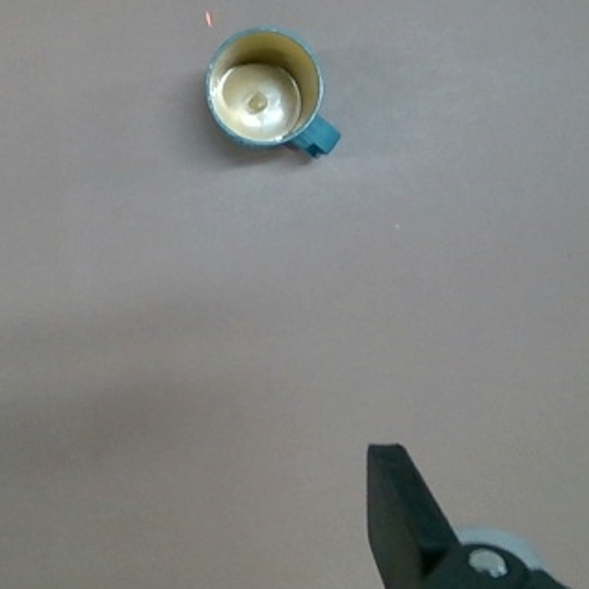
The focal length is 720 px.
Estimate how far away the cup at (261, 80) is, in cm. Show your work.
Actual span ≈ 9.9 cm
Opposite edges: (246, 29), (281, 143)
Span in the image = √((281 - 246)² + (143 - 29)²) = 119 px
Distance = focal length × actual span / span in the image = 720 × 9.9 / 119 = 59.9 cm
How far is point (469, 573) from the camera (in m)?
0.102
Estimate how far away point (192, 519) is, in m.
0.584
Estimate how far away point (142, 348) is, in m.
0.590
